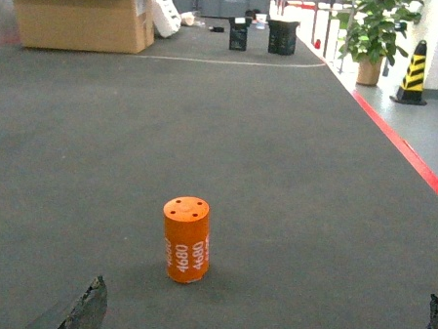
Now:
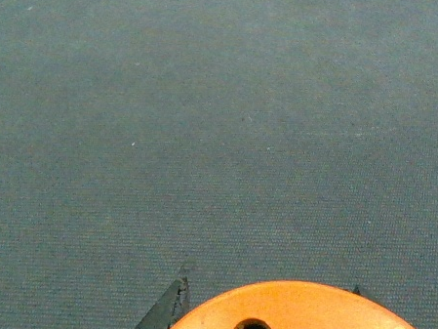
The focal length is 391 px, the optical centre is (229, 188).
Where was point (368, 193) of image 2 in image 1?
[269, 271]
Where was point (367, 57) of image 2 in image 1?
[281, 198]
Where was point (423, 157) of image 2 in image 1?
[306, 254]
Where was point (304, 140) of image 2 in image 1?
[234, 241]
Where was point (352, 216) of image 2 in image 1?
[257, 283]
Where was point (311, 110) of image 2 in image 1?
[241, 226]
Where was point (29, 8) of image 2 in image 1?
[64, 156]
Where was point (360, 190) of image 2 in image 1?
[264, 270]
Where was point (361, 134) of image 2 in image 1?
[270, 240]
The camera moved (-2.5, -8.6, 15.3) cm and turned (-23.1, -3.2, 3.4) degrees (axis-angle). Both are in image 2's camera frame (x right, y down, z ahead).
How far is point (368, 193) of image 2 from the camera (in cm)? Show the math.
Match in image 1: (269, 271)
Lens distortion: small
Without the rotation = (269, 271) rotated by (23.1, 3.2, -3.4) degrees = (292, 108)
Disparity in y = 108 − 193 = -85 px
Pixels from centre = 108 − 188 = -80 px
Depth = (focal length × move down − pixels from centre × move ahead) ÷ disparity = (391 × (-8.6) − (-80) × 15.3) ÷ (-85) = (-3362.6 − (-1224)) ÷ (-85) = -2138.6 ÷ (-85) = 25.2 cm
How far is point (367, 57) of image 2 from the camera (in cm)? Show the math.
Match in image 1: (281, 198)
Lens distortion: small
Without the rotation = (281, 198) rotated by (23.1, 3.2, -3.4) degrees = (304, 28)
Disparity in x = 304 − 367 = -63 px
Pixels from centre = 304 − 229 = 75 px
Depth = (focal length × move right − pixels from centre × move ahead) ÷ disparity = (391 × (-2.5) − 75 × 15.3) ÷ (-63) = (-977.5 − 1147.5) ÷ (-63) = -2125 ÷ (-63) = 33.7 cm
